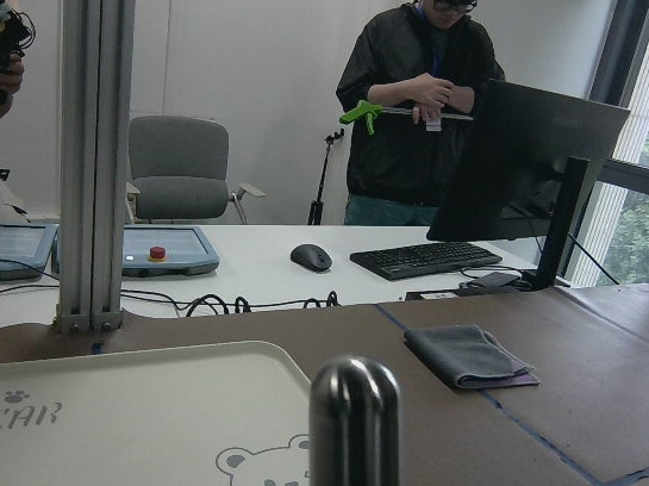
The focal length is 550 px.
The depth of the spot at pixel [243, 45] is 252.5 centimetres.
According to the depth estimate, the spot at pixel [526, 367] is 69.6 centimetres from the camera.
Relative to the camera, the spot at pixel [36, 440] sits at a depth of 44.3 centimetres.
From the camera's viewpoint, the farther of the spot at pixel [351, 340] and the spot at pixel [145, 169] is the spot at pixel [145, 169].
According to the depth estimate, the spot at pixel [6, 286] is 92.2 centimetres from the camera.
